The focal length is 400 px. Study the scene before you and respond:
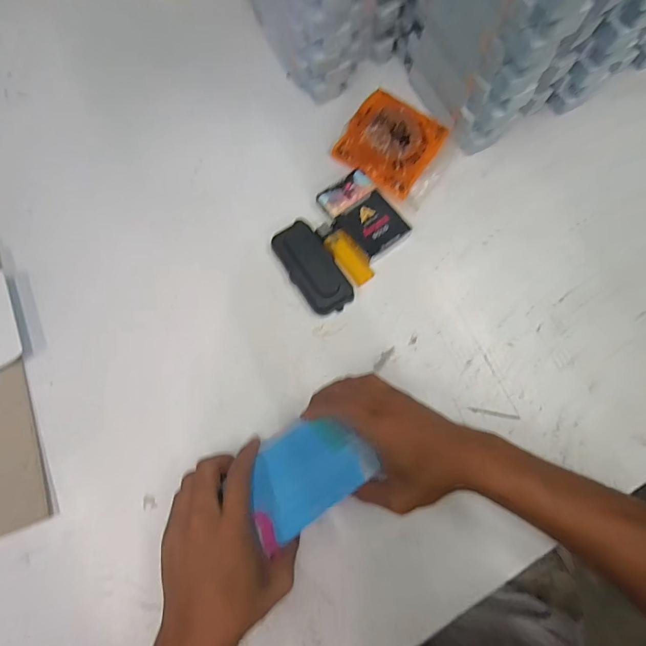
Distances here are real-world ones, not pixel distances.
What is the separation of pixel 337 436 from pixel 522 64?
36.8cm

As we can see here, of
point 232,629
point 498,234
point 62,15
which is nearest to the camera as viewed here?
point 232,629

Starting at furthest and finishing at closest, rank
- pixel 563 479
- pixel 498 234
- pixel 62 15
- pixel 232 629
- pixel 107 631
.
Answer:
pixel 62 15 > pixel 498 234 > pixel 107 631 > pixel 563 479 > pixel 232 629

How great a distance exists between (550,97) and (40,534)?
0.715m

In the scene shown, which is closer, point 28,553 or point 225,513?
point 225,513

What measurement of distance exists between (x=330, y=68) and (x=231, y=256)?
0.787 feet

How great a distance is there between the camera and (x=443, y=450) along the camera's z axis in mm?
312

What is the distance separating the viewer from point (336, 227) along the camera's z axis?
44.3cm

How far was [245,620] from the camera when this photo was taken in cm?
29.2

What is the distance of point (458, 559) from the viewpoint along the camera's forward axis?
1.206ft

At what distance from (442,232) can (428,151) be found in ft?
0.318

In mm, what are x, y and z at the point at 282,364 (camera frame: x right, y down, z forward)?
(-43, 43, 418)

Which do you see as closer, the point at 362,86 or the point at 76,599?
the point at 76,599

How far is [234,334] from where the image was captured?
427 mm

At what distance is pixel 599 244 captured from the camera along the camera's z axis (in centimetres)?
45.4

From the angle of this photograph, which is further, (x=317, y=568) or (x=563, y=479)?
(x=317, y=568)

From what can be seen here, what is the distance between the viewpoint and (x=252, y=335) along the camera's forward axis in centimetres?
42.6

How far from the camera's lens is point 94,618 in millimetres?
364

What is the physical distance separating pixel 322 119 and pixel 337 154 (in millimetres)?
58

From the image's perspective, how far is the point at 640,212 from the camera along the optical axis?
465 mm

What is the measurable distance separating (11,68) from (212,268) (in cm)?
35.8

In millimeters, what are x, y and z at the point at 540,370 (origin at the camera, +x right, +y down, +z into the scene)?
(227, 49, 417)

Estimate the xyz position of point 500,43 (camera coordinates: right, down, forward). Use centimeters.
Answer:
(15.7, -24.7, 35.3)
